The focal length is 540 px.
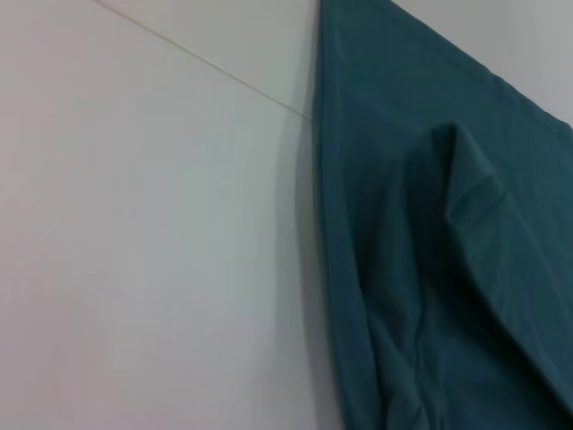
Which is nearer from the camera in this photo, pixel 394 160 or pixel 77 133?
pixel 77 133

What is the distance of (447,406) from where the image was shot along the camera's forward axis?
254 mm

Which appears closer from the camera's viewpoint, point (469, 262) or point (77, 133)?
point (77, 133)

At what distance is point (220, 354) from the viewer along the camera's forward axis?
0.686ft

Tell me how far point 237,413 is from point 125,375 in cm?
4.4

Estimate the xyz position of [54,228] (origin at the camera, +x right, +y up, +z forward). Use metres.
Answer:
(-0.082, -0.004, 0.199)

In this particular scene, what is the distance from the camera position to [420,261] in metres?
0.296

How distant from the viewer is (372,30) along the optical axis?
1.333ft

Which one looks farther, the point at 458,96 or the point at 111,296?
the point at 458,96

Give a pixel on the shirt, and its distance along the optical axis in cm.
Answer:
[466, 270], 29.8 cm

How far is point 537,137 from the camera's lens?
473 millimetres

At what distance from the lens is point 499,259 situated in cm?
33.1

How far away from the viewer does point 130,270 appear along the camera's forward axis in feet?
0.679

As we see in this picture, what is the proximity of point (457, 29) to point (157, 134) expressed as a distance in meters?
0.369

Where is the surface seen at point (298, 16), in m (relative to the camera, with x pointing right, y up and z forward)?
(0.012, 0.135, 0.367)

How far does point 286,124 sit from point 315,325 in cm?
11.8

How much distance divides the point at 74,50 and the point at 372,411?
20.5 centimetres

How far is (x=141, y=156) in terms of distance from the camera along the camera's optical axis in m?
0.237
